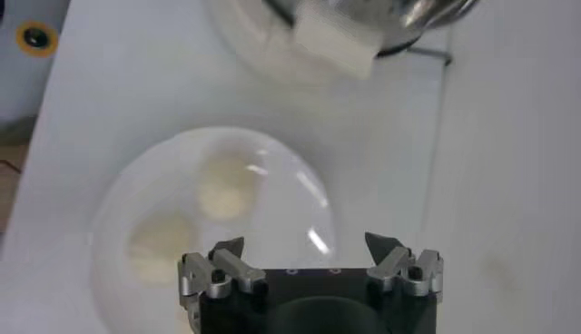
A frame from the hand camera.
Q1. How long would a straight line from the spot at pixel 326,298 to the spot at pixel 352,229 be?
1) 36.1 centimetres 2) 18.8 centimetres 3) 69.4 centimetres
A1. 1

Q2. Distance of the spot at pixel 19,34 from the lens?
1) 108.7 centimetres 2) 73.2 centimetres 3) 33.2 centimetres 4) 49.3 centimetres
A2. 2

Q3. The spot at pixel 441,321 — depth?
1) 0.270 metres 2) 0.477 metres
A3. 2

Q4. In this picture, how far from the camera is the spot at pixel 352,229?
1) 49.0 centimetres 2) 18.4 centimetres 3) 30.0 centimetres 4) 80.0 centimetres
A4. 1

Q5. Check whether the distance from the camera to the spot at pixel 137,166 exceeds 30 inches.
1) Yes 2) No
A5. 2

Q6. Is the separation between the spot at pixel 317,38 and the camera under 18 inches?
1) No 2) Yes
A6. 2

